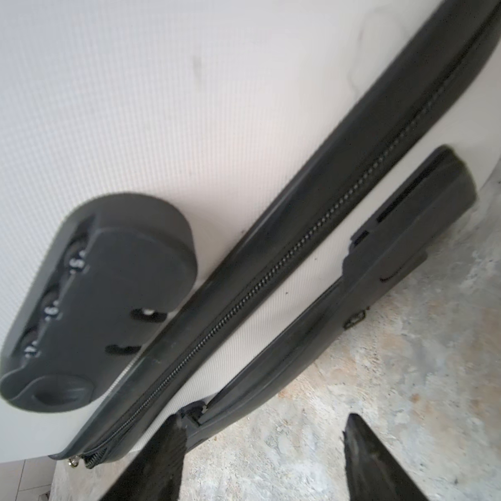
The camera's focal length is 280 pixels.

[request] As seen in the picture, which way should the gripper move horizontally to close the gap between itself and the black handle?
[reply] right
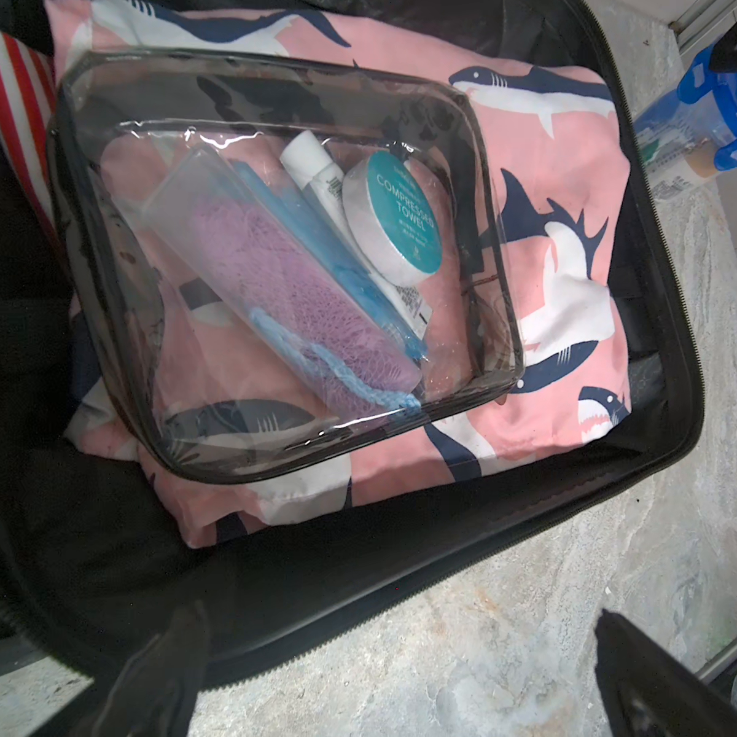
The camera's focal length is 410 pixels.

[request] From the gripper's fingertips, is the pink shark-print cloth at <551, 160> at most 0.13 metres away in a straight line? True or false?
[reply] false
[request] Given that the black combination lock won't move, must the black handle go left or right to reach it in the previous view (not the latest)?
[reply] left
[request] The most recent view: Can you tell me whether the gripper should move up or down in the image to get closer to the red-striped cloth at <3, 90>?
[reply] up
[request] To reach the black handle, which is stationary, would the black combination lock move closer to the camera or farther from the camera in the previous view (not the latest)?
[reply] farther
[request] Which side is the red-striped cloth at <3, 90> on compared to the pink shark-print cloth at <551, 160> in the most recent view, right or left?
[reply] left
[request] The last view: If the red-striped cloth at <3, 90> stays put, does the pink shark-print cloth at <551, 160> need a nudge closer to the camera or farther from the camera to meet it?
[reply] closer
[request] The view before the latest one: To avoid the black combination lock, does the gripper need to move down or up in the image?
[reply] down
